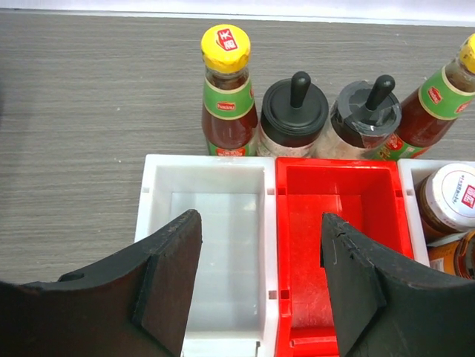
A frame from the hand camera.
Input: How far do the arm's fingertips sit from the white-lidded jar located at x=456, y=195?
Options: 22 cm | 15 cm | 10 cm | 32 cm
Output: 22 cm
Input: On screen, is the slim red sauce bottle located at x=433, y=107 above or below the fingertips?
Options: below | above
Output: above
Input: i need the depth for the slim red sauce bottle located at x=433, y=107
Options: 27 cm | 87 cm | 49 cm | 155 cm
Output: 27 cm
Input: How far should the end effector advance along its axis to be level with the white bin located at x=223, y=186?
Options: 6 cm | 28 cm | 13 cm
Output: 13 cm
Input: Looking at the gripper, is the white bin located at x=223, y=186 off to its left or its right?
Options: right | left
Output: left
